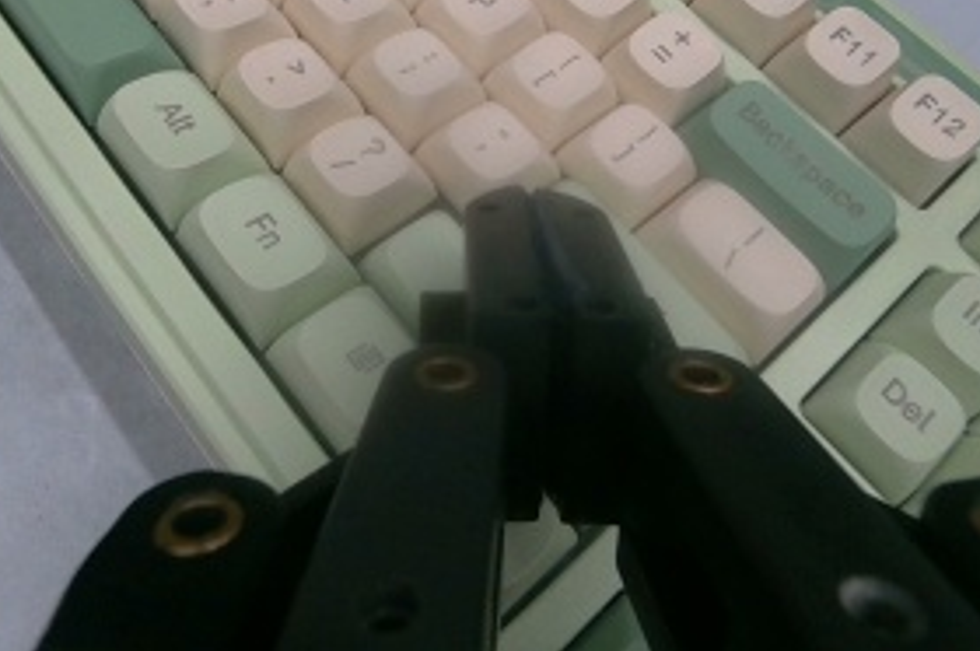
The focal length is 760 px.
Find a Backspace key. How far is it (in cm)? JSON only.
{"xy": [789, 173], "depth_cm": 12.3}
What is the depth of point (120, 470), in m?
0.115
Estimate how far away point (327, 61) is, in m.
0.129
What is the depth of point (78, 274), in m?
0.129
